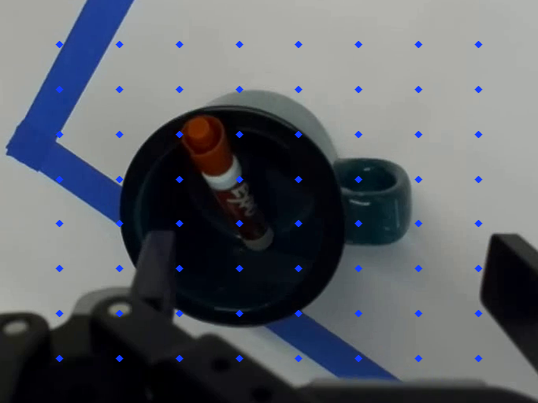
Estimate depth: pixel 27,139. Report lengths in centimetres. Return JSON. {"answer_cm": 36.0}
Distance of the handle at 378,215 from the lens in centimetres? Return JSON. {"answer_cm": 26.4}
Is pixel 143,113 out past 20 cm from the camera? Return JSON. {"answer": true}
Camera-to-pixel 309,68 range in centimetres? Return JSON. {"answer_cm": 32.5}
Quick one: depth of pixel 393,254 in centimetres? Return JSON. {"answer_cm": 35.3}
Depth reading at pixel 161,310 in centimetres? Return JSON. {"answer_cm": 12.6}
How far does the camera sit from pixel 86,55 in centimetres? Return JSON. {"answer_cm": 33.9}
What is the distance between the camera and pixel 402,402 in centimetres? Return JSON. {"answer_cm": 9.5}
